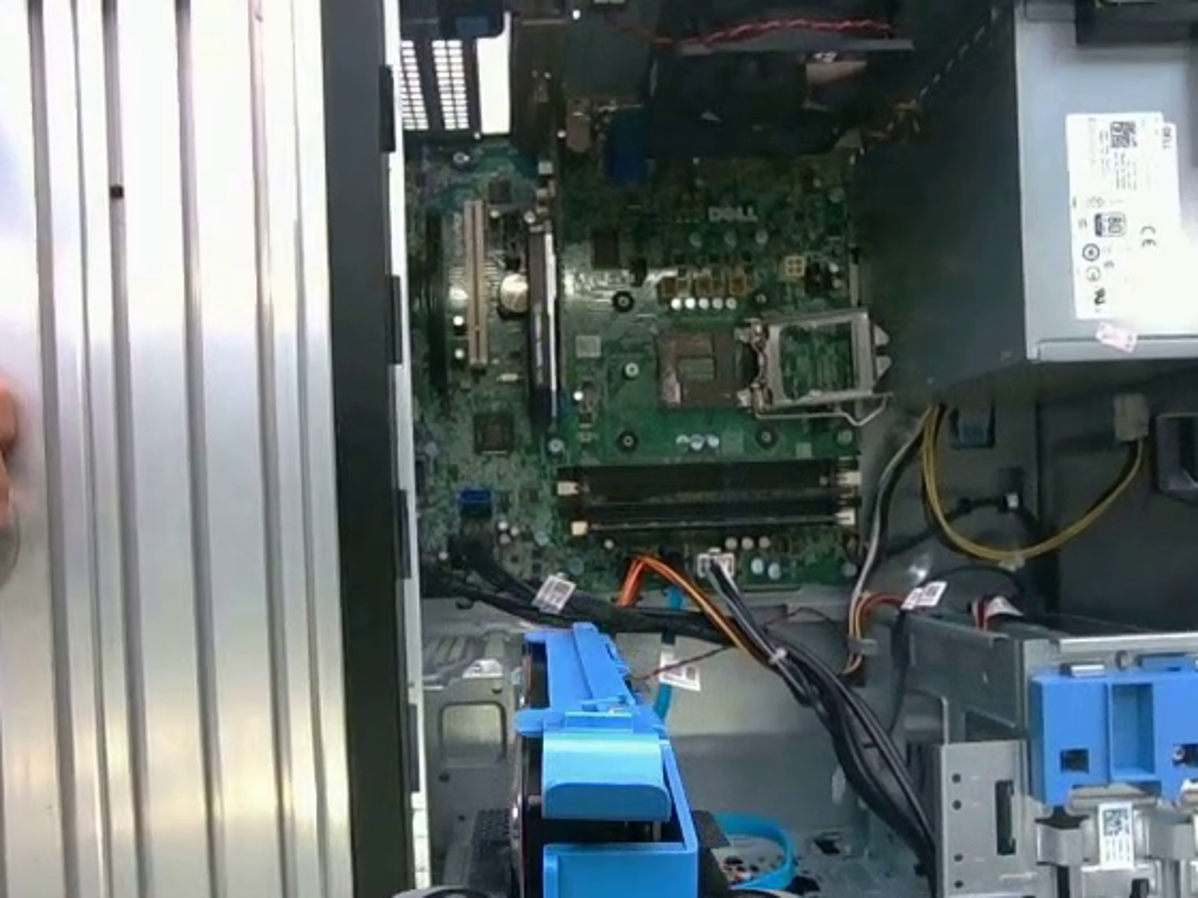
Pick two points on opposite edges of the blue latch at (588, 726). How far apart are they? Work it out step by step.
Physical size ~ 2.3 cm
Edges: (519, 733), (658, 720)
Apparent size = sqrt((658 - 519)**2 + (733 - 720)**2) = 140 px
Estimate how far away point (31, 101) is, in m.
0.465
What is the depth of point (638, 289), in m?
0.456
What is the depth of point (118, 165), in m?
0.467
